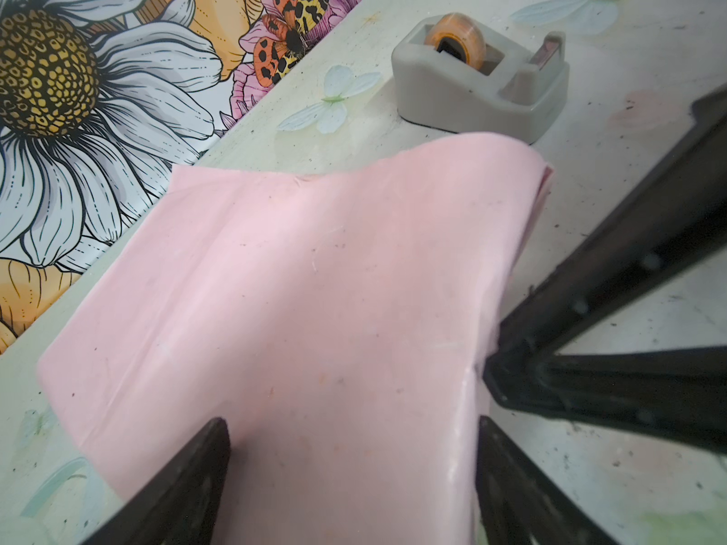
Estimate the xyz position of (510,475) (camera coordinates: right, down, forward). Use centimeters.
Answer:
(3.5, 4.5, 7.6)

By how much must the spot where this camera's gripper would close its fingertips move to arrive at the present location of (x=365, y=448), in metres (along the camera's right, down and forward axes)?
(0.005, -0.007, -0.018)

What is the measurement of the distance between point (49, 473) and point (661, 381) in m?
0.340

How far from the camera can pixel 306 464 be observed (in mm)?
82

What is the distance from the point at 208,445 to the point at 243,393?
2.1 cm

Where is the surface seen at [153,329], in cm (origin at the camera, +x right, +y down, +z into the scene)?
(-9.4, 2.3, 13.4)

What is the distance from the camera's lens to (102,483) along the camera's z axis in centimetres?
19.6

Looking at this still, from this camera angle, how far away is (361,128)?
279 millimetres

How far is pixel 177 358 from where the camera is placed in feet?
0.396

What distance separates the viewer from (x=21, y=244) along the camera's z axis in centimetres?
30.8

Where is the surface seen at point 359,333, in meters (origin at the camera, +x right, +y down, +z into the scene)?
(-0.001, 0.017, 0.093)

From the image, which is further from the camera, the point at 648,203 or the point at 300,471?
the point at 300,471

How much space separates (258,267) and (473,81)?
0.182 meters

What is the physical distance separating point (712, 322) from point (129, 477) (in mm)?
233

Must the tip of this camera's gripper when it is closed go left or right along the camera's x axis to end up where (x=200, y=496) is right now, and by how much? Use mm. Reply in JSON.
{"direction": "left", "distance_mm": 37}

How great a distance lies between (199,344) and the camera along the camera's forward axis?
12.0 cm

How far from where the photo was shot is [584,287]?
66 mm

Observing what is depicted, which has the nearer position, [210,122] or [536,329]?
[536,329]

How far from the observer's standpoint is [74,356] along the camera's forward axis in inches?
5.65

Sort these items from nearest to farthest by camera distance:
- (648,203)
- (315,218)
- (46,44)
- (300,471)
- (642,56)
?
(648,203) < (300,471) < (315,218) < (642,56) < (46,44)

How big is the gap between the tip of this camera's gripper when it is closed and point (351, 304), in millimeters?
39

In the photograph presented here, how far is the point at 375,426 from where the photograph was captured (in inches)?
3.09

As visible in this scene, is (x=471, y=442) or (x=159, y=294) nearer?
(x=471, y=442)

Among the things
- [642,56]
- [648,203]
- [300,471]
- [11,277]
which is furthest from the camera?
[11,277]

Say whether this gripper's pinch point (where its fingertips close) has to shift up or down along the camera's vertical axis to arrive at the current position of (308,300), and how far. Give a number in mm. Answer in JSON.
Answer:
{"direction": "up", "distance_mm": 39}

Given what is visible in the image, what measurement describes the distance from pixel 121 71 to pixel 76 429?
341 millimetres

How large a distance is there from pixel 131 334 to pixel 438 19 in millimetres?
277
